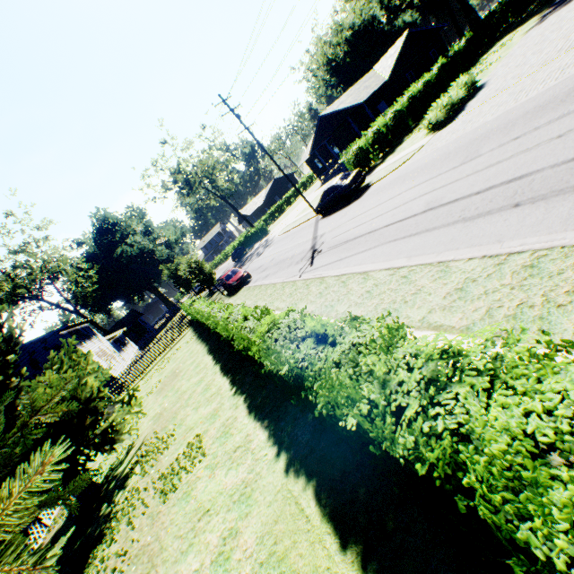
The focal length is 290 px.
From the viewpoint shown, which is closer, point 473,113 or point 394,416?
point 394,416

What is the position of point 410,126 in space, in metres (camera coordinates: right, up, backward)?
(10.79, 14.08, -25.11)

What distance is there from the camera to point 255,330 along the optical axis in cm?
660

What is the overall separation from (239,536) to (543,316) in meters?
5.74

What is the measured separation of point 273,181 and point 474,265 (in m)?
67.8

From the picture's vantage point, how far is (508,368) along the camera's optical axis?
2.02 metres

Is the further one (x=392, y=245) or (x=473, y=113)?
(x=473, y=113)

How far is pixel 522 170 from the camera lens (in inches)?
279

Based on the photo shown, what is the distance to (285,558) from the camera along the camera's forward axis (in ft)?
12.9

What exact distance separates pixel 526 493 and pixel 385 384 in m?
1.25

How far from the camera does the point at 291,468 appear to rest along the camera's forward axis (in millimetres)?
5105

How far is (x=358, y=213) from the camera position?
50.6 ft

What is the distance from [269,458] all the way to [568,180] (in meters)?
8.07

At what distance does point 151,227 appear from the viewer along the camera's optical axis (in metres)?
72.4

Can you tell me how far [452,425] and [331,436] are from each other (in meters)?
3.54

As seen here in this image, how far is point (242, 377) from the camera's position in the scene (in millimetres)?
9758

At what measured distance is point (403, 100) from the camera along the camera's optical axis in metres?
24.8

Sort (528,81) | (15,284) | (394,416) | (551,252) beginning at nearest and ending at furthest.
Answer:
(394,416)
(551,252)
(528,81)
(15,284)

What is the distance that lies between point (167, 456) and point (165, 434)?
1.75 m

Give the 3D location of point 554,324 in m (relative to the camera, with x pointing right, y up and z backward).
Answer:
(3.40, -0.47, -3.65)

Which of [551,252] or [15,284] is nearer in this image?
[551,252]

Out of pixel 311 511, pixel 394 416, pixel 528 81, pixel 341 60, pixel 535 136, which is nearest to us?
pixel 394 416

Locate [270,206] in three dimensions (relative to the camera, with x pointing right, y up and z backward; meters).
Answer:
(-3.93, 19.04, -68.06)
